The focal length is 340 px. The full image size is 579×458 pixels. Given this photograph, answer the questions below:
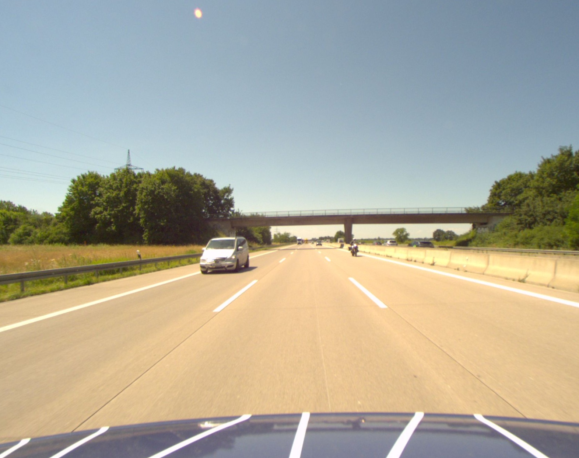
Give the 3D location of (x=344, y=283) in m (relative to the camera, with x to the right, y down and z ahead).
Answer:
(2.01, 2.01, 12.04)

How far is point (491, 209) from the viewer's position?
216ft

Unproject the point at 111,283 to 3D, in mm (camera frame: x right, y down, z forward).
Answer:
(-8059, 2485, 15549)

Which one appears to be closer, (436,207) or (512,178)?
(436,207)

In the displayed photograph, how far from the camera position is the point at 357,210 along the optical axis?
63760 millimetres

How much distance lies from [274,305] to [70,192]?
7785cm

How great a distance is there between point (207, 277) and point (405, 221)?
53.5 metres

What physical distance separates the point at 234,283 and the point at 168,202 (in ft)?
179

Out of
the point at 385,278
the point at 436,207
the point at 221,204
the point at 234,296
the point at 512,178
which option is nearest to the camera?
the point at 234,296

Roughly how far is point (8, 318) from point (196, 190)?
56.6 metres

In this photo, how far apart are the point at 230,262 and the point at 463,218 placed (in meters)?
55.5

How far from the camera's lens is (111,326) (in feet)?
23.3

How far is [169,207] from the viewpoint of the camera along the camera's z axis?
64.3m

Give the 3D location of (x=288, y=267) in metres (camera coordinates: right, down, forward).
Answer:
(0.00, 2.42, 20.91)

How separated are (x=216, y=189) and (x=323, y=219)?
27.7 metres

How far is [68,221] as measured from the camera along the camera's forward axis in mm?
72458

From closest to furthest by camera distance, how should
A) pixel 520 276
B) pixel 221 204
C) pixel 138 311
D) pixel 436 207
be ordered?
pixel 520 276
pixel 138 311
pixel 436 207
pixel 221 204

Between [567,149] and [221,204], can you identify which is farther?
[221,204]

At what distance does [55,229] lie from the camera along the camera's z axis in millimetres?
70835

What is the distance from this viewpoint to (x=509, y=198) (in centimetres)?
6357

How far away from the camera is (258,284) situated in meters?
12.9

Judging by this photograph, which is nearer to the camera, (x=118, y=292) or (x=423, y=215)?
(x=118, y=292)

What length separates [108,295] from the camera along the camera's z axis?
1166 centimetres
